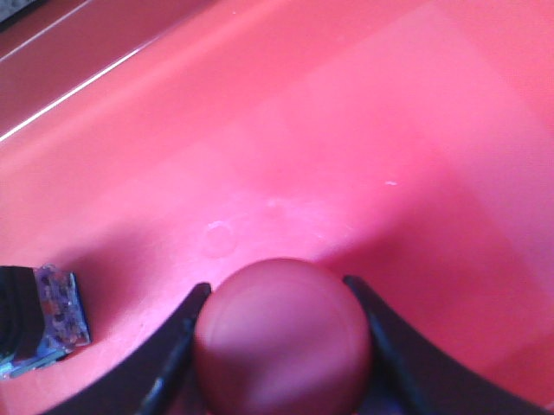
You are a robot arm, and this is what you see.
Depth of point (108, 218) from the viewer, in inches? 7.5
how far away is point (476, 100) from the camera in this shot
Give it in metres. 0.169
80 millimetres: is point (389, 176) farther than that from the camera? Yes.
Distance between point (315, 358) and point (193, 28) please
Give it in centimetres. 17.5
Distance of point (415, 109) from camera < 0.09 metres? No.
